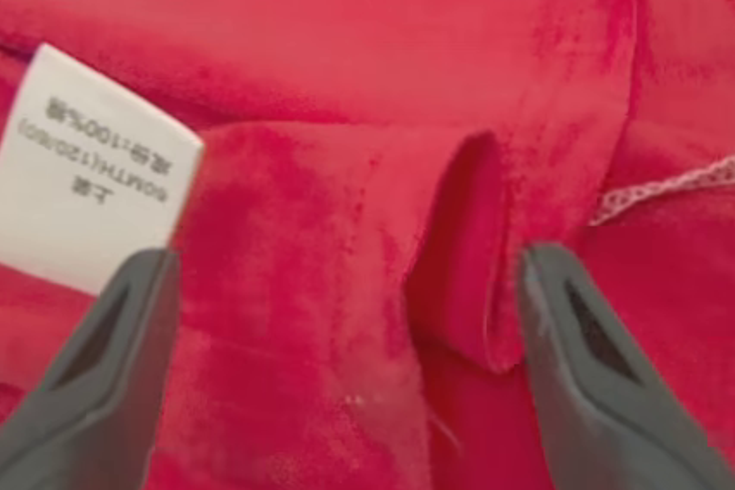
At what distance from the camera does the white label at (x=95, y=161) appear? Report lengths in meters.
The white label at (x=95, y=161) sits about 0.113 m away.
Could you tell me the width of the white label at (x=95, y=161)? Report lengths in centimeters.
Best guess: 2.6 cm.
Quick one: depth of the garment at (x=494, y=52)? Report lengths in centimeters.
About 16.8 cm from the camera.
